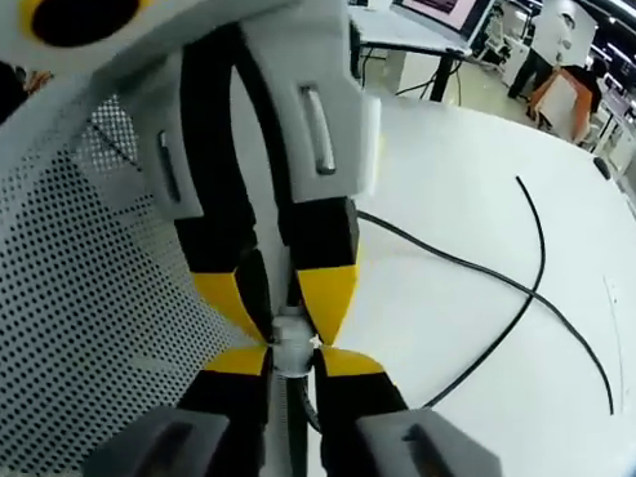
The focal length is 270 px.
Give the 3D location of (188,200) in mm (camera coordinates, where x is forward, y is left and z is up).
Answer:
(85, 44, 13)

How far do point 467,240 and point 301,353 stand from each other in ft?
0.930

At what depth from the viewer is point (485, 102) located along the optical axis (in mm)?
2317

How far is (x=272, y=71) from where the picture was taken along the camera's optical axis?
62 millimetres

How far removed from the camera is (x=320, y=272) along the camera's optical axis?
87mm

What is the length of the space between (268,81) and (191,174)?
1.56 inches

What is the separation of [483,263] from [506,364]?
0.414 feet

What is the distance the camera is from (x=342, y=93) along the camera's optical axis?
0.207 ft

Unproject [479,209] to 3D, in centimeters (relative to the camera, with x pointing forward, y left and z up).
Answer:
(33.9, -23.1, 3.9)

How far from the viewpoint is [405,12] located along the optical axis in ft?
1.580

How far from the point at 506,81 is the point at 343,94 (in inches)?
185.45

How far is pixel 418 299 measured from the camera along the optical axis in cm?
26.0

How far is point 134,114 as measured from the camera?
0.072 m

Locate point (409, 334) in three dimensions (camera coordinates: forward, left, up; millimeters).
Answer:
(239, -88, -92)

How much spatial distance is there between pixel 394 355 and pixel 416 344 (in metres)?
0.025

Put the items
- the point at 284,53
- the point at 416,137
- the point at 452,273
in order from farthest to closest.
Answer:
the point at 416,137
the point at 452,273
the point at 284,53

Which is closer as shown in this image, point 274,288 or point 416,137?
point 274,288

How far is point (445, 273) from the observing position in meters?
0.278

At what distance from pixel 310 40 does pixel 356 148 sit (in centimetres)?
3.2

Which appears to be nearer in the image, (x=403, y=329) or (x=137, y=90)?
(x=137, y=90)

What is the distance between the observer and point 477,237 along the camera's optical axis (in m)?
0.311

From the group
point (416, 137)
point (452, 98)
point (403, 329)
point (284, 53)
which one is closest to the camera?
point (284, 53)

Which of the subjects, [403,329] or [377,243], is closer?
[403,329]
